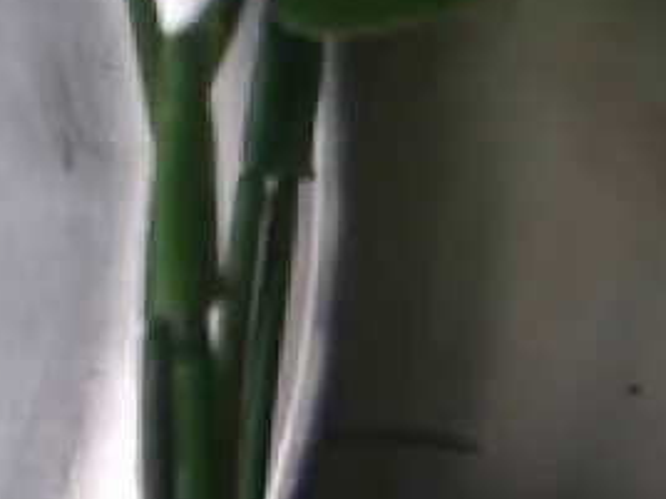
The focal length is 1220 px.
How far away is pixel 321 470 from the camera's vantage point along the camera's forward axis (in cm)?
13.5

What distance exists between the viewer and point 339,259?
0.434 feet

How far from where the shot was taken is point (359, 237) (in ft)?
0.435

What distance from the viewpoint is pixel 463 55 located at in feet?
0.439

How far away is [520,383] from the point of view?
137mm

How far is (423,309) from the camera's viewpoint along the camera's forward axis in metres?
0.135

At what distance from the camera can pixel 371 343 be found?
5.29 inches

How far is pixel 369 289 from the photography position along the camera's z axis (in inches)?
5.26
